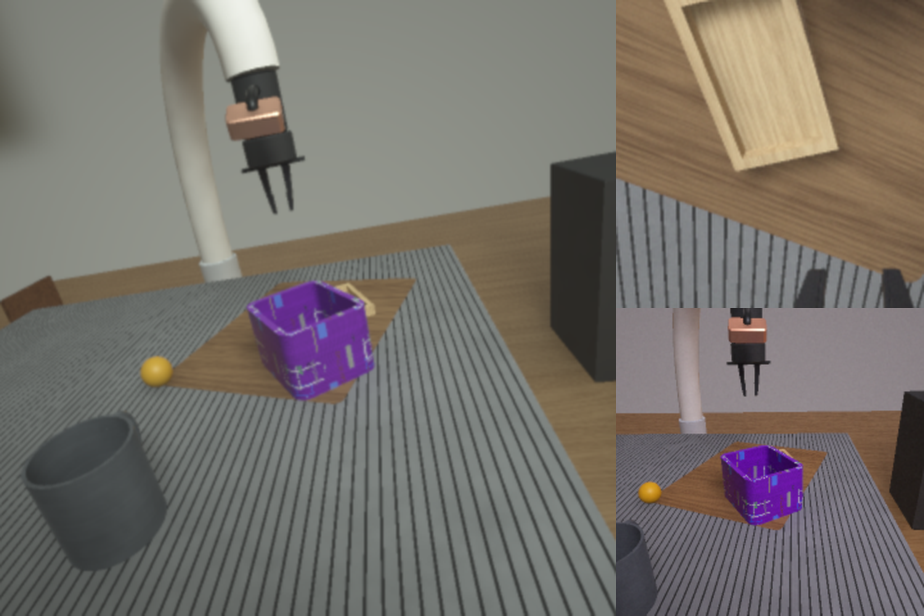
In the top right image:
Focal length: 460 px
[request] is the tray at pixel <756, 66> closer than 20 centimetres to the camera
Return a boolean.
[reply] false
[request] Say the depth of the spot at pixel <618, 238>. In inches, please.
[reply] roughly 14.7 inches
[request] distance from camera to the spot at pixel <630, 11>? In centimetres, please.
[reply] roughly 28.6 centimetres
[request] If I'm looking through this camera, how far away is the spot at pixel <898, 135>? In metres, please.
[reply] roughly 0.296 metres
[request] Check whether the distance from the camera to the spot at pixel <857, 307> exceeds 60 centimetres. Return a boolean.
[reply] false
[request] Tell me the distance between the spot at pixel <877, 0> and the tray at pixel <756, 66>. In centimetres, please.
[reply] roughly 8.3 centimetres
